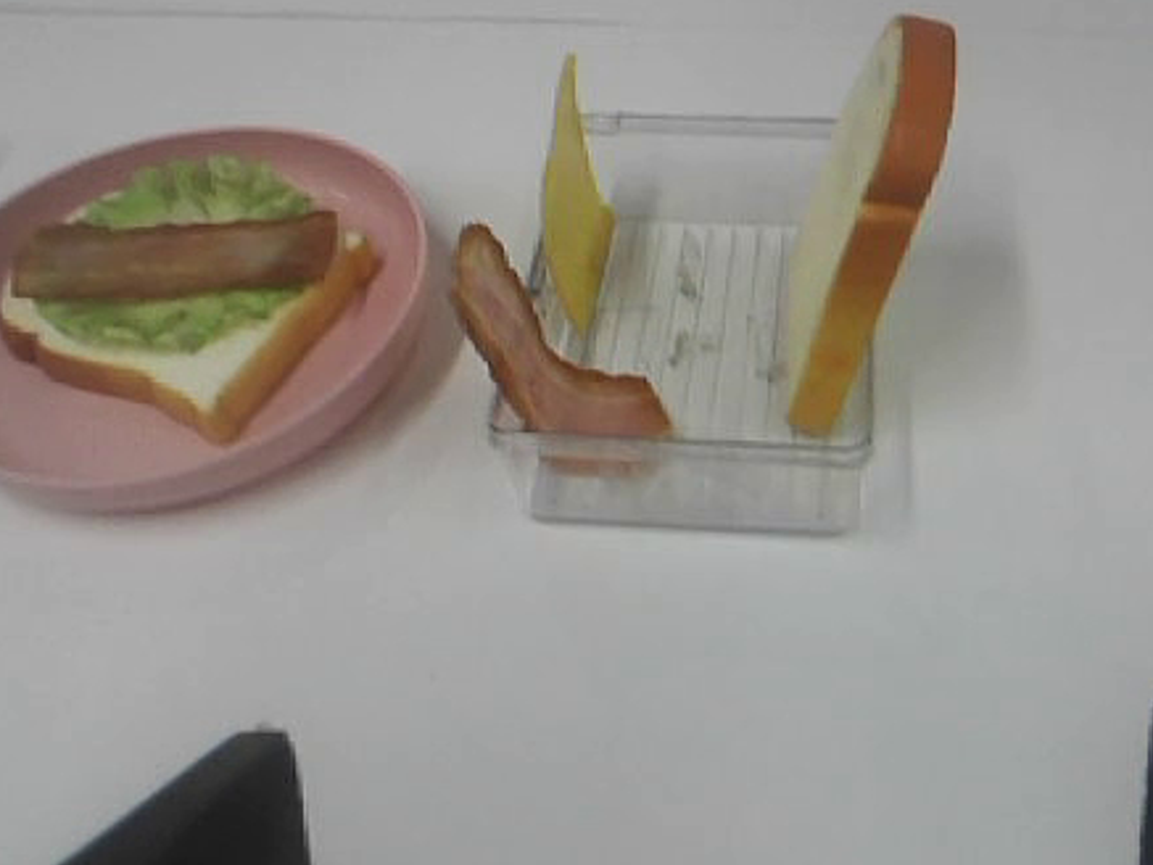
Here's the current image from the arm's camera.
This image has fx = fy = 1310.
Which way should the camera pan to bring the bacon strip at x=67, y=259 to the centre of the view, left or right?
left
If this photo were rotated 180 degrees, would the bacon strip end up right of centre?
yes
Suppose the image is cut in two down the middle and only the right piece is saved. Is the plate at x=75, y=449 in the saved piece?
no
